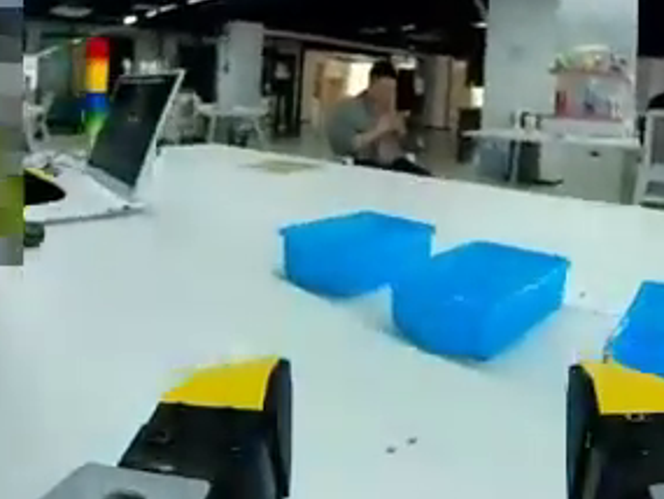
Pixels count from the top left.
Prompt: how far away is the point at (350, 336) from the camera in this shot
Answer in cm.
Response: 45.0 centimetres

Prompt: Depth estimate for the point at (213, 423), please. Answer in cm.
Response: 9.2 centimetres

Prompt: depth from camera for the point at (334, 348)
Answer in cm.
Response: 43.0 centimetres

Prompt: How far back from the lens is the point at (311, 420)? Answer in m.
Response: 0.328 metres

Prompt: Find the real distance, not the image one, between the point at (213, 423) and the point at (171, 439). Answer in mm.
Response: 10 millimetres

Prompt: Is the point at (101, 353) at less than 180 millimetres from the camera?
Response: No

